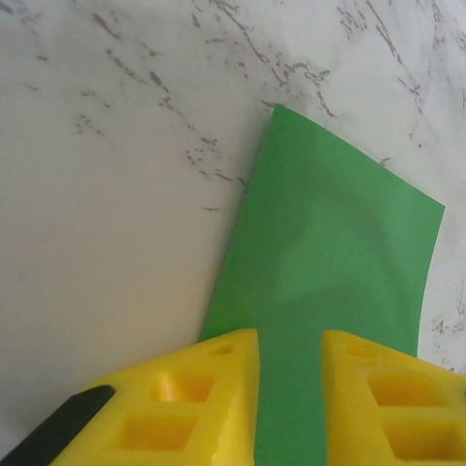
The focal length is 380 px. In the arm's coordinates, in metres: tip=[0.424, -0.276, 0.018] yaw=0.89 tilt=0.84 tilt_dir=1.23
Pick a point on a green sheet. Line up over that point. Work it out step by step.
Green sheet: pixel (333, 240)
Where the gripper would land: (275, 342)
Offset right in the image ≈ 0.022 m
Offset up in the image ≈ 0.023 m
Image right, in the arm's axes = (cos(yaw), sin(yaw)) = (cos(0.89), sin(0.89)) = (0.629, 0.777)
Image up, in the arm's axes = (-sin(yaw), cos(yaw)) = (-0.777, 0.629)
Move = offset right × image right + offset up × image up = 0.022 × (0.629, 0.777) + 0.023 × (-0.777, 0.629) = (-0.004, 0.032) m
Target = tip + move = (0.424, -0.276) + (-0.004, 0.032) = (0.420, -0.244) m
Length of the move = √((-0.004)² + 0.032²) = 0.032 m
Lined up before moving (within 0.02 m)? 0.032 ≥ 0.02, so no
